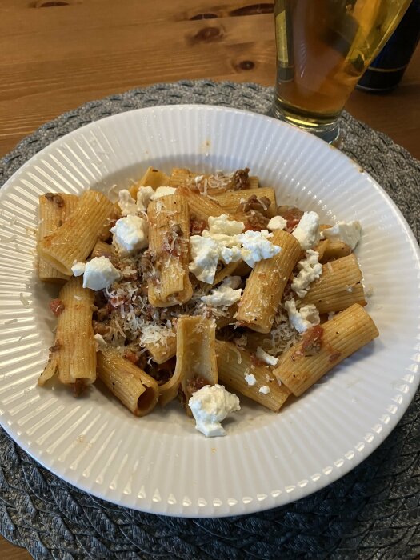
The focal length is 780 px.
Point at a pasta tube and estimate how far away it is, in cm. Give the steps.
Pixel: (74, 338)
Edge pixels: (75, 392), (78, 277)
Span in the image = √((78 − 75)² + (392 − 277)²) = 115 px
Actual span ≈ 5.9 cm
Distance = focal length × actual span / span in the image = 780 × 5.9 / 115 = 40.0 cm
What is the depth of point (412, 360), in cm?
40.0
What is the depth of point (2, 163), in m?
0.512
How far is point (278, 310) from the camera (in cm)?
41.9
